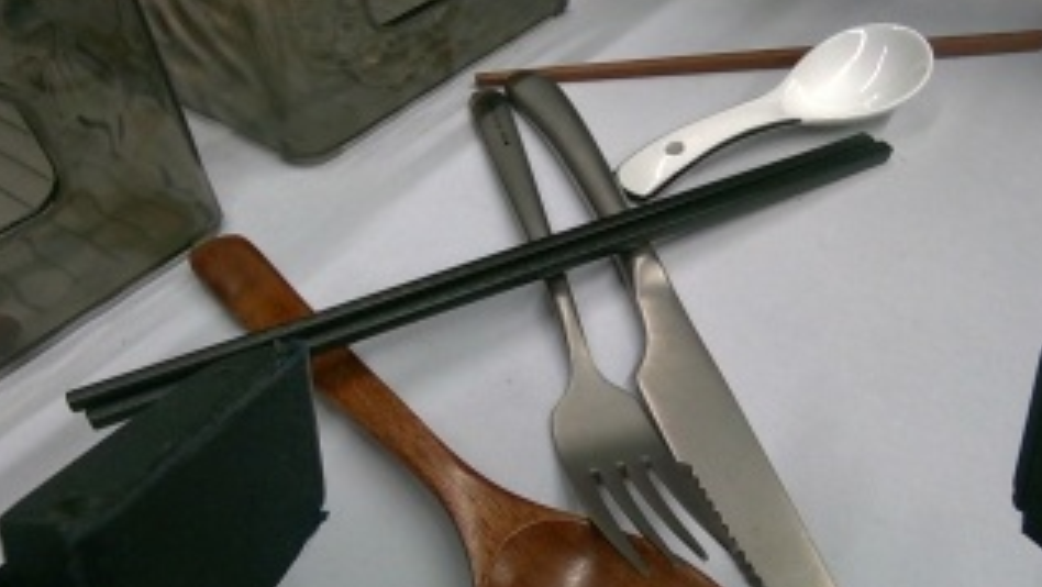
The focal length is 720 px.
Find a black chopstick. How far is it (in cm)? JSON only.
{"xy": [601, 239], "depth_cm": 19.1}
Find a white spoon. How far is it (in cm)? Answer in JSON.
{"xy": [868, 67], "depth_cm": 26.3}
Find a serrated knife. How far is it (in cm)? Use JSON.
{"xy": [684, 387], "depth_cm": 17.2}
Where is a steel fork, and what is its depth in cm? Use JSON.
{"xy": [614, 456], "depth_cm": 15.8}
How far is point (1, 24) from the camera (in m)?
0.13
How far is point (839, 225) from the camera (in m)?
0.22
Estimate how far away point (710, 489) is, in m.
0.15
